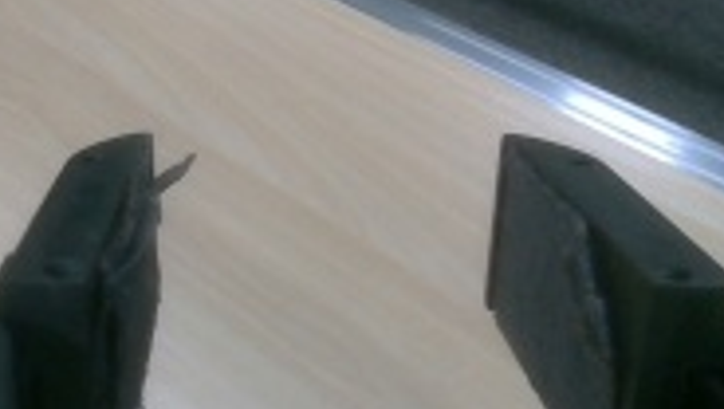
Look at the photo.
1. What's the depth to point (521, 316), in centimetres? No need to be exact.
Point (521, 316) sits about 10 cm away.
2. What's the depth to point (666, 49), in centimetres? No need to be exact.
I'd estimate 137 cm.
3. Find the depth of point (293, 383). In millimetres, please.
I'd estimate 331 mm.
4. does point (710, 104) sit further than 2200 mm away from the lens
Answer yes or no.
No
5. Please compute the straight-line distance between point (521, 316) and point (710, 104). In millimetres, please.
Just about 1317 mm.
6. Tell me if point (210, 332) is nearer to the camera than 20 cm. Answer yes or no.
No
